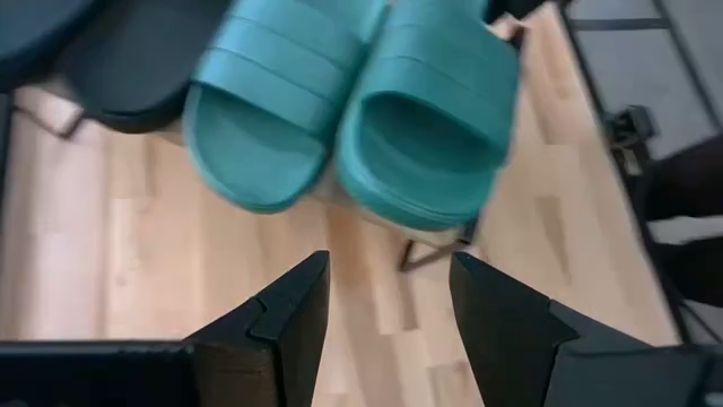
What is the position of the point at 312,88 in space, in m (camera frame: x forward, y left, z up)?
(0.227, 0.032, 0.073)

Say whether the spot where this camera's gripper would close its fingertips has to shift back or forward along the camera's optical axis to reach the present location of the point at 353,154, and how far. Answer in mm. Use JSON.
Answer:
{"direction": "forward", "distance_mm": 109}

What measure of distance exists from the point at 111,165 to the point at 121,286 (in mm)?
134

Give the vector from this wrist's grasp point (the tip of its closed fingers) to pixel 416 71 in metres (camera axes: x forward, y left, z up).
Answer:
(0.106, -0.021, 0.099)

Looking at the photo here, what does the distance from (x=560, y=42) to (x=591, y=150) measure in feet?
0.597

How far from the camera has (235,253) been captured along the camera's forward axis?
39.1 centimetres

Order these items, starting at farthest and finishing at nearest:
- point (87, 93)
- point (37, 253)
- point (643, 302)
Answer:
point (643, 302)
point (37, 253)
point (87, 93)

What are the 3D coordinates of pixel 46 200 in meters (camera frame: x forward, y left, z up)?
(0.376, 0.330, 0.006)

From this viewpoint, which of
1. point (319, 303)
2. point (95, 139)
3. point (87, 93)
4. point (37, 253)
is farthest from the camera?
point (95, 139)

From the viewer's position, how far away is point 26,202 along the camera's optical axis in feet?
1.224

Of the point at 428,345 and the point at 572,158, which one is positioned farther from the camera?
the point at 572,158

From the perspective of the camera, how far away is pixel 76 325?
1.142ft

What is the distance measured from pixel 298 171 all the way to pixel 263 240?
17.9 cm

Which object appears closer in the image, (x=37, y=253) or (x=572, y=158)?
(x=37, y=253)

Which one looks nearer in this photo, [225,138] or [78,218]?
[225,138]

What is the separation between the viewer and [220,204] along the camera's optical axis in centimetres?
40.4

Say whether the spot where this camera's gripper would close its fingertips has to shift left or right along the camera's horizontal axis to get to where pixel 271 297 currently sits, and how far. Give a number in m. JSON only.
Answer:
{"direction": "left", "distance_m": 0.029}

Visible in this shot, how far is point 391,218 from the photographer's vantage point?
0.235 m

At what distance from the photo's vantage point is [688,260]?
47.7 centimetres

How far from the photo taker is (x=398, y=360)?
15.20 inches

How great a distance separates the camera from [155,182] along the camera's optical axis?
15.74 inches

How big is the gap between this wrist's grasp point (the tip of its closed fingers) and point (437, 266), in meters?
0.326

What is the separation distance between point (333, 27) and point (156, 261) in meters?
0.295

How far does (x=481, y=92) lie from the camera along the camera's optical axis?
0.229 m

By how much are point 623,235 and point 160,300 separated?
1.827ft

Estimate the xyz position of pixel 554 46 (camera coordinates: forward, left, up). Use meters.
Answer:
(0.550, -0.288, 0.243)

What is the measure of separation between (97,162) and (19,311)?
161 millimetres
